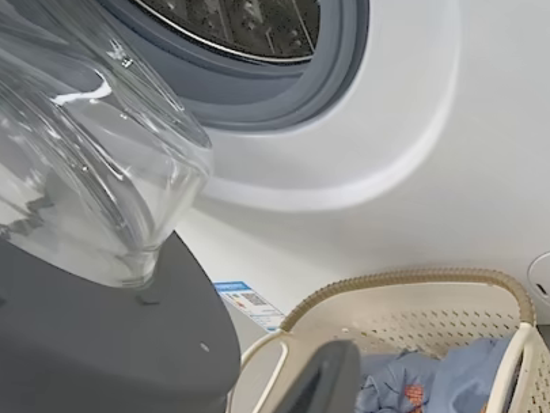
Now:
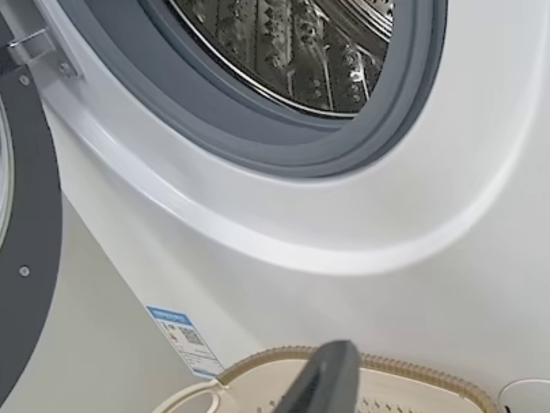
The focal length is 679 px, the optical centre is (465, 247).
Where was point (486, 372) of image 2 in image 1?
[512, 259]
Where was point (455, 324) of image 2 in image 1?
[469, 222]
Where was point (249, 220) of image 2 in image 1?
[266, 178]
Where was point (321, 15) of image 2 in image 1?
out of view
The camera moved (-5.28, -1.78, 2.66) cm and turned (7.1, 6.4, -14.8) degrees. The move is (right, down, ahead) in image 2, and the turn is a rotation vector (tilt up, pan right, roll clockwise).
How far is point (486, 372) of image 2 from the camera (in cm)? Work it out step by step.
Match in image 1: (512, 259)
Lens distortion: small
Without the rotation = (512, 259) rotated by (-7.1, -6.4, 14.8) degrees = (421, 345)
Shift in x = 421 - 486 = -65 px
Pixels from centre = 421 - 465 = -44 px
Depth = (focal length * move right - pixels from centre * move ahead) / shift = (679 * (-5.28) - (-44) * 2.66) / (-65) = (-3585.12 - (-117.04)) / (-65) = -3468.08 / (-65) = 53.4 cm
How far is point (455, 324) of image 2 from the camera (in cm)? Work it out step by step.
Match in image 1: (469, 222)
Lens distortion: small
Without the rotation = (469, 222) rotated by (-7.1, -6.4, 14.8) degrees = (389, 298)
Shift in x = 389 - 455 = -66 px
Pixels from centre = 389 - 465 = -76 px
Depth = (focal length * move right - pixels from centre * move ahead) / shift = (679 * (-5.28) - (-76) * 2.66) / (-66) = (-3585.12 - (-202.16)) / (-66) = -3382.96 / (-66) = 51.3 cm
